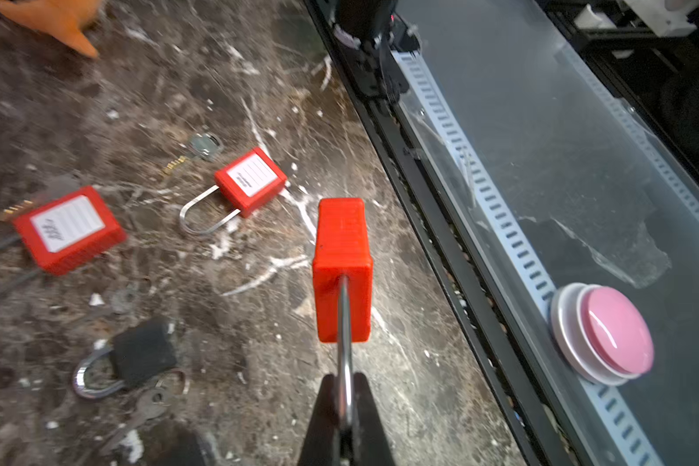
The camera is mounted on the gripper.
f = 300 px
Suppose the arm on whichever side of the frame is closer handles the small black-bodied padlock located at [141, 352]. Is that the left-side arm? yes
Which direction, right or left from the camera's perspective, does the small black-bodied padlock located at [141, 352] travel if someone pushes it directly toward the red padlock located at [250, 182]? right
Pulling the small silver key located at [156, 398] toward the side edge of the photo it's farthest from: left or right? right
